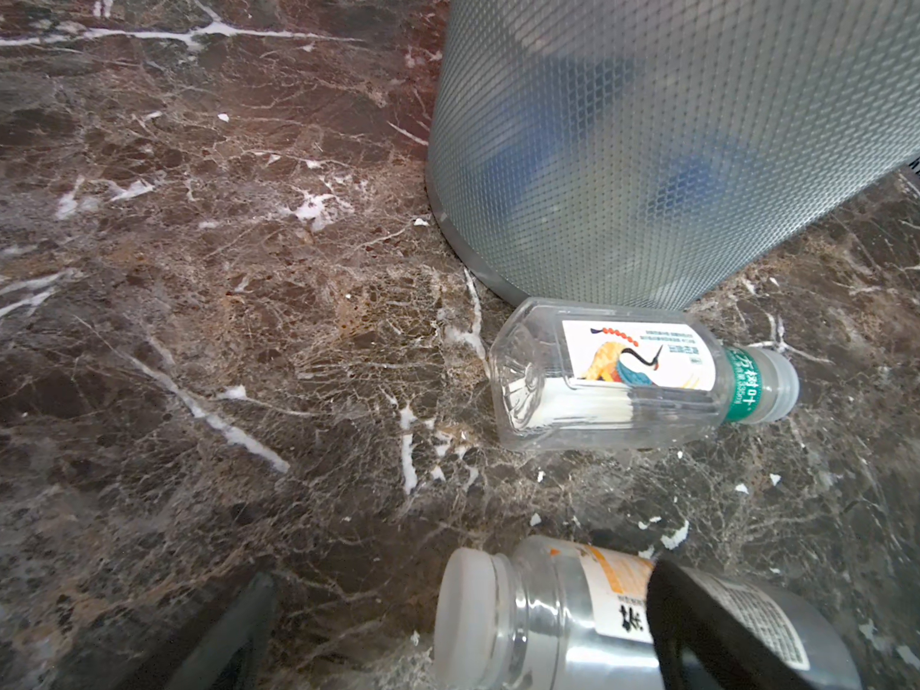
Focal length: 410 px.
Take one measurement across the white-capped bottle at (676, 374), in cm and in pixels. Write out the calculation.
Real size ≈ 16.5 cm
Endpoints: (490, 374), (796, 374)
Apparent size = 796 - 490 = 306 px
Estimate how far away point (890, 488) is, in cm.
26.7
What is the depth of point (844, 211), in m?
0.410
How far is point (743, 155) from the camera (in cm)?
14.4
